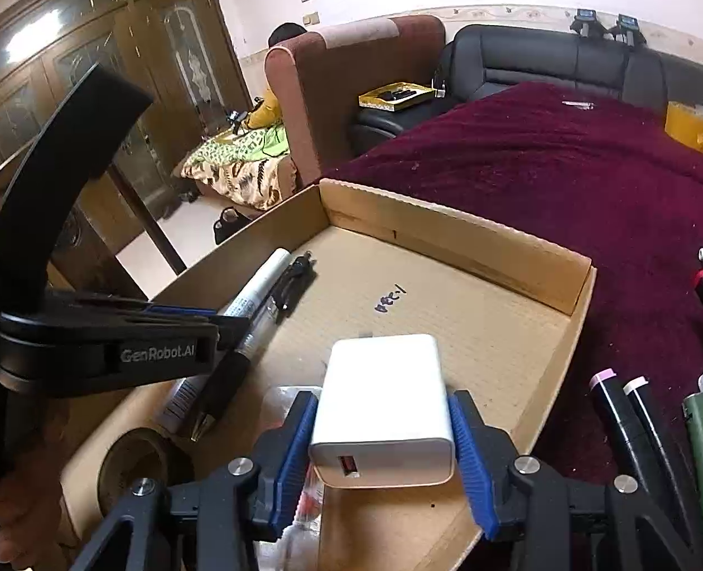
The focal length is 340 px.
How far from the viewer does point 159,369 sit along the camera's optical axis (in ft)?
0.291

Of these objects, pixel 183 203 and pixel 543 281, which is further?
pixel 183 203

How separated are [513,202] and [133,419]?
314 mm

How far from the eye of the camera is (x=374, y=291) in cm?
20.4

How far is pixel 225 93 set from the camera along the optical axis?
2.655 metres

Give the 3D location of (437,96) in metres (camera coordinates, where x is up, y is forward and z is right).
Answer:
(0.842, 1.312, 0.355)

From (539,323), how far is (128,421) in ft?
0.817

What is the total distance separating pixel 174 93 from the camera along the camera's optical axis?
2.328 m

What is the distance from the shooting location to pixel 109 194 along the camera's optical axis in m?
2.178

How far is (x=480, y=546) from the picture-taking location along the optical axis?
9.4cm

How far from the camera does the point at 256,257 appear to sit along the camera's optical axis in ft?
0.779

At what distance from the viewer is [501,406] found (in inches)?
5.26

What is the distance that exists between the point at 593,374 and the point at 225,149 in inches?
82.04

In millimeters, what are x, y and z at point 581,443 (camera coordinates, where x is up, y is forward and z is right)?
(-68, 112, 98)

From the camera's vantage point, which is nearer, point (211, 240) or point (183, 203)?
point (211, 240)

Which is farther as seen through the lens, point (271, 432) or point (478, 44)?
point (478, 44)

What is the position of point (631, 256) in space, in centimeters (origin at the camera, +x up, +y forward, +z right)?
(2.4, 17.8, 19.1)

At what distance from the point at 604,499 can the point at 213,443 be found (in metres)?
0.164

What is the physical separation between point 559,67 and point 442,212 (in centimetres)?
139.6

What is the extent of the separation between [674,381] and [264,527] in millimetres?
193

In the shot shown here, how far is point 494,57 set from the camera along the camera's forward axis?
3.829 feet

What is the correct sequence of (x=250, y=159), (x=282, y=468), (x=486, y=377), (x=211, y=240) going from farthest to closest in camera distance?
1. (x=211, y=240)
2. (x=250, y=159)
3. (x=486, y=377)
4. (x=282, y=468)

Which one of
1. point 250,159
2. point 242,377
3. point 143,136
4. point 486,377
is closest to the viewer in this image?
point 486,377
